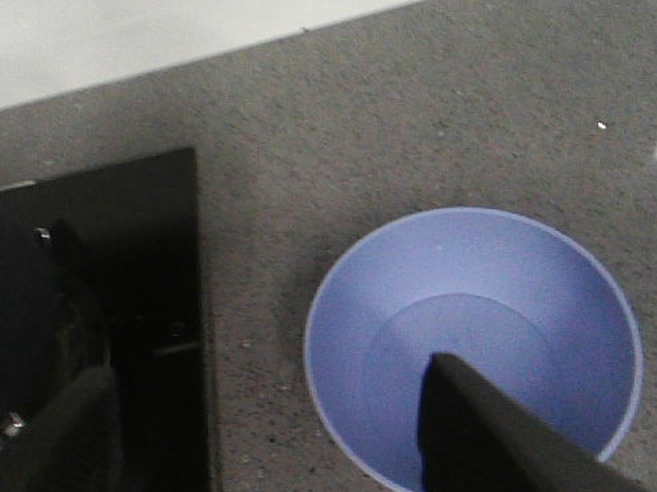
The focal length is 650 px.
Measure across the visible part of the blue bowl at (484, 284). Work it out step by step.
Physical size ≈ 14.8 cm
Edges: (310, 383), (629, 309)
Apparent size = √((629 - 310)² + (383 - 309)²) = 327 px
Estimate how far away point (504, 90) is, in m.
0.462
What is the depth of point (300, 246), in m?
0.430
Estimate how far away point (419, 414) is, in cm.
11.6
